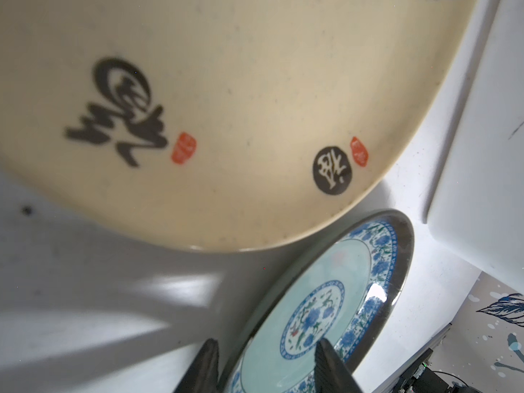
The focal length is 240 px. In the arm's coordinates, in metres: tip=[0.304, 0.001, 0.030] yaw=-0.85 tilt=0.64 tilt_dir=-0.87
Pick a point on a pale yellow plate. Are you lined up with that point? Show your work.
Pale yellow plate: pixel (216, 122)
Going straight down, the gripper lands at: (238, 317)
Gap right in the image ≈ -0.006 m
Gap up in the image ≈ 0.078 m
Image right, in the arm's axes = (cos(yaw), sin(yaw)) = (cos(-0.85), sin(-0.85)) = (0.660, -0.751)
Image up, in the arm's axes = (-sin(yaw), cos(yaw)) = (0.751, 0.660)
Move = gap right * image right + gap up * image up = -0.006 * (0.660, -0.751) + 0.078 * (0.751, 0.660) = (0.055, 0.056) m
Target = tip + move = (0.304, 0.001) + (0.055, 0.056) = (0.359, 0.057) m
Distance to move = sqrt(0.055^2 + 0.056^2) = 0.078 m
Lined up (within 0.02 m)? 0.078 >= 0.02, so no
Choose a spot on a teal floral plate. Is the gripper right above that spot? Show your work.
Teal floral plate: pixel (331, 299)
Going straight down, the gripper lands at: (238, 317)
Gap right in the image ≈ 0.063 m
Gap up in the image ≈ -0.028 m, ignoring height (the point only appears above the landing spot because of the viewpoint)
Image right, in the arm's axes = (cos(yaw), sin(yaw)) = (cos(-0.85), sin(-0.85)) = (0.660, -0.751)
Image up, in the arm's axes = (-sin(yaw), cos(yaw)) = (0.751, 0.660)
Move = gap right * image right + gap up * image up = 0.063 * (0.660, -0.751) + (-0.028) * (0.751, 0.660) = (0.021, -0.066) m
Target = tip + move = (0.304, 0.001) + (0.021, -0.066) = (0.325, -0.065) m
Distance to move = sqrt(0.021^2 + (-0.066)^2) = 0.069 m
Lined up (within 0.02 m)? 0.069 >= 0.02, so no
